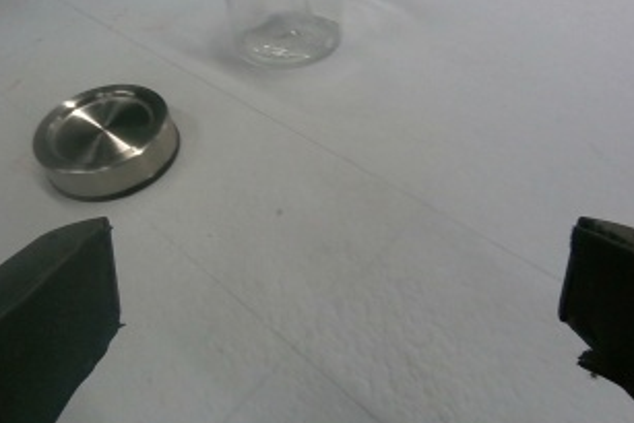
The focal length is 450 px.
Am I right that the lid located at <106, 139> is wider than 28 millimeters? yes
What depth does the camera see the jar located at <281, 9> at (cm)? approximately 27.1 centimeters
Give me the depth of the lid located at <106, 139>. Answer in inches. approximately 9.0 inches
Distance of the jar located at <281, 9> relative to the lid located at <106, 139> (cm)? approximately 12.9 centimeters
